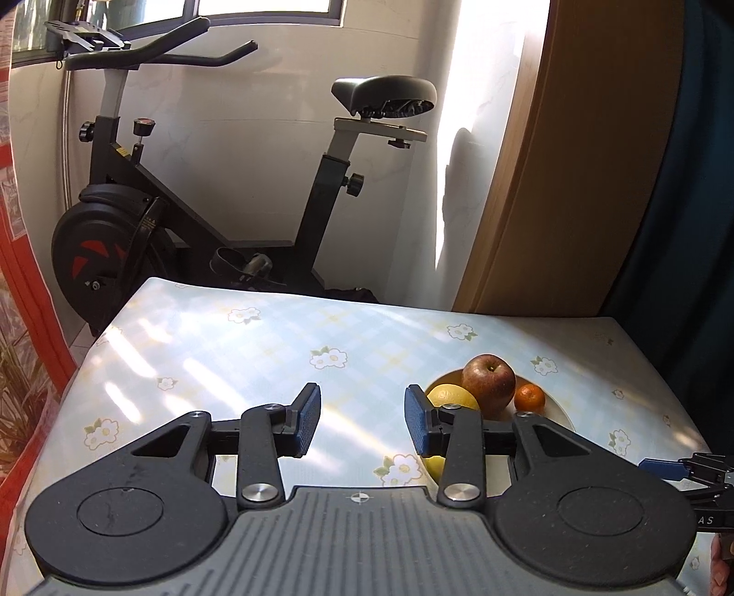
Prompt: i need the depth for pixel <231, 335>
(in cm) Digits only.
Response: 41.5

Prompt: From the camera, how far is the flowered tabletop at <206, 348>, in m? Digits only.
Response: 0.387

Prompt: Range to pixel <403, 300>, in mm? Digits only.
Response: 1039

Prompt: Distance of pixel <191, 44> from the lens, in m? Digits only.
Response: 0.684

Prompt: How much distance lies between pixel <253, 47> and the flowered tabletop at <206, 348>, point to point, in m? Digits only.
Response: 0.797

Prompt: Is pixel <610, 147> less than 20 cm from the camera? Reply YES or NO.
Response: NO

